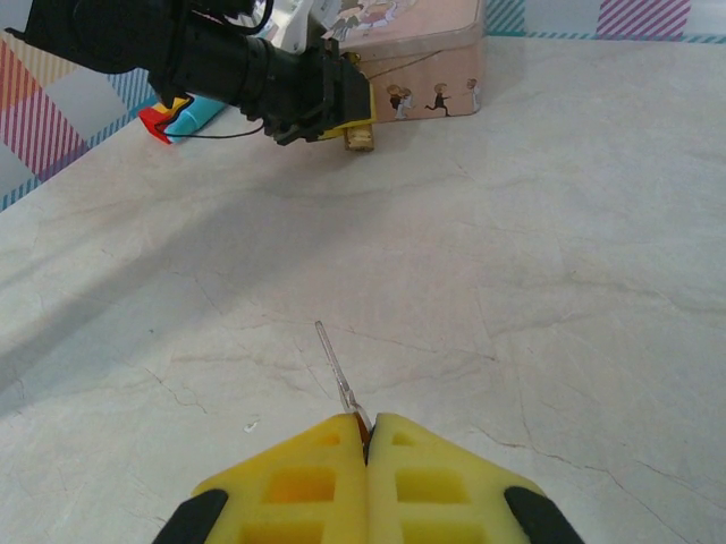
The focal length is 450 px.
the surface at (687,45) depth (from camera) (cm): 44.9
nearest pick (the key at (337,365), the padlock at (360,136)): key
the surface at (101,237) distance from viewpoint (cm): 47.4
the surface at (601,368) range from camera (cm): 25.7
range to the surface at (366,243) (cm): 37.1
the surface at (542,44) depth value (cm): 52.1
